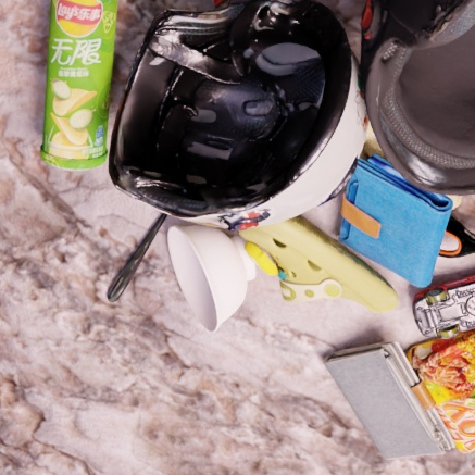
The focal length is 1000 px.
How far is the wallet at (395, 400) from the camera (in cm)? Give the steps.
Edge pixels: (357, 347), (421, 455)
Actual size across the view ≈ 13.2 cm
Apparent size = √((421 - 357)² + (455 - 347)²) = 126 px
Depth = focal length × actual size / apparent size = 1000 × 13.2 / 126 = 104.8 cm
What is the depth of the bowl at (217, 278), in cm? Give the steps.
Edge pixels: (210, 227), (210, 331)
Actual size across the view ≈ 10.9 cm
Apparent size = 331 - 227 = 104 px
Depth = focal length × actual size / apparent size = 1000 × 10.9 / 104 = 104.8 cm
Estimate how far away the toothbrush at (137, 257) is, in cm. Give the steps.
Edge pixels: (164, 213), (108, 300)
Actual size across the view ≈ 11.4 cm
Apparent size = √((164 - 108)² + (300 - 213)²) = 103 px
Depth = focal length × actual size / apparent size = 1000 × 11.4 / 103 = 110.7 cm
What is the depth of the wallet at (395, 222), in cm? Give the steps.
Edge pixels: (344, 190), (441, 245)
Actual size across the view ≈ 10.8 cm
Apparent size = √((441 - 344)² + (245 - 190)²) = 112 px
Depth = focal length × actual size / apparent size = 1000 × 10.8 / 112 = 96.4 cm
